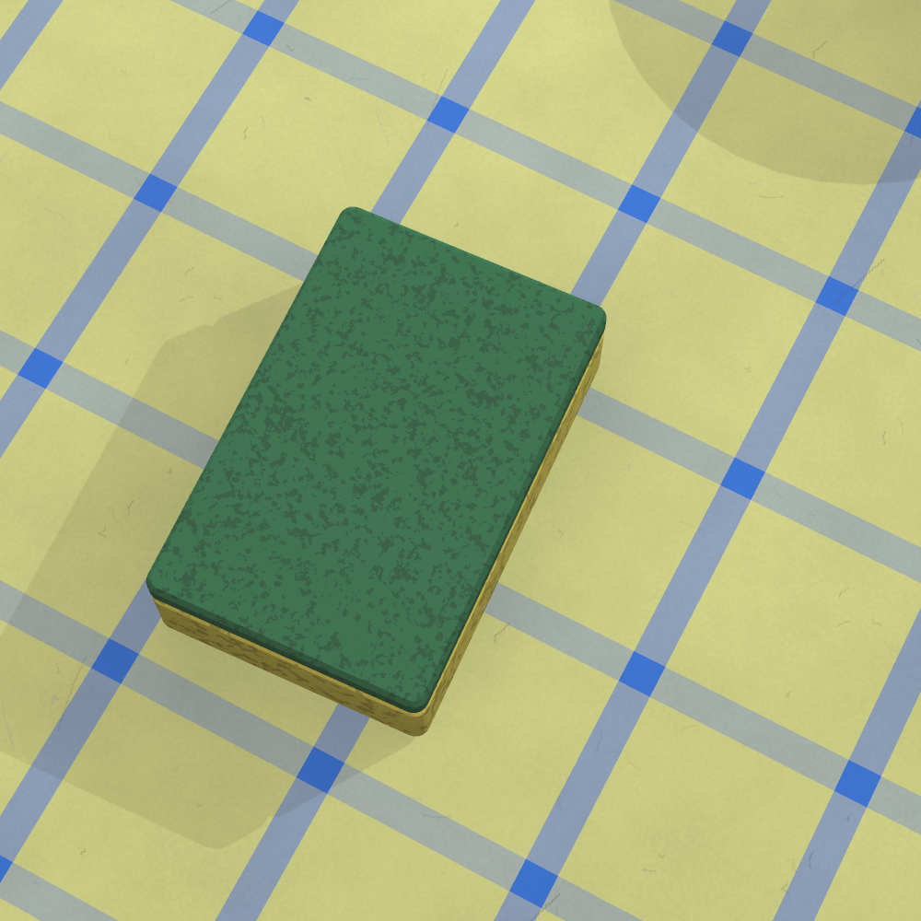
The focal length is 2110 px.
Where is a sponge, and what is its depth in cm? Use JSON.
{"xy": [379, 470], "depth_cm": 41.3}
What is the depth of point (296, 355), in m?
0.422
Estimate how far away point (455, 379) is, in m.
0.420
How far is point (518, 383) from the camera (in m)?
0.420
